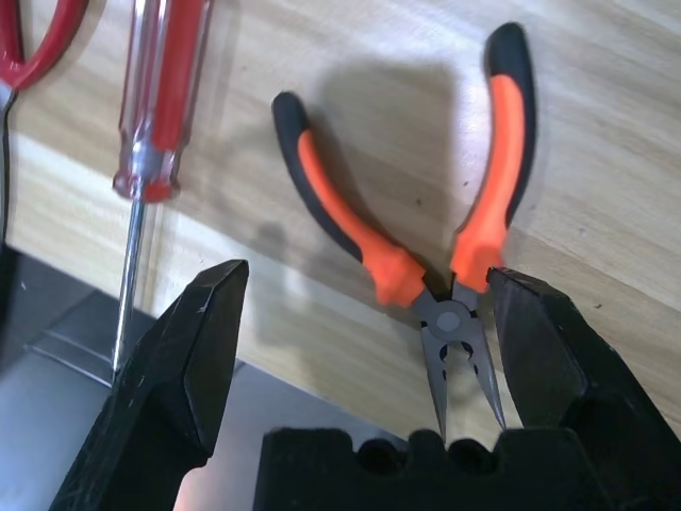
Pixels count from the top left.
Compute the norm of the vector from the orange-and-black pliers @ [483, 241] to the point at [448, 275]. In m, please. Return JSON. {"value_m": 0.027}
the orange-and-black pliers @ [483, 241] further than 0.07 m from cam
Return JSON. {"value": true}
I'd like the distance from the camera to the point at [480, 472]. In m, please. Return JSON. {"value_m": 0.063}
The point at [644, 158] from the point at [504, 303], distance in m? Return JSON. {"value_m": 0.091}
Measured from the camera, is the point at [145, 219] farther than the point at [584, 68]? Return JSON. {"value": true}
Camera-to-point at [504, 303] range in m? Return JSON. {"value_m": 0.117}
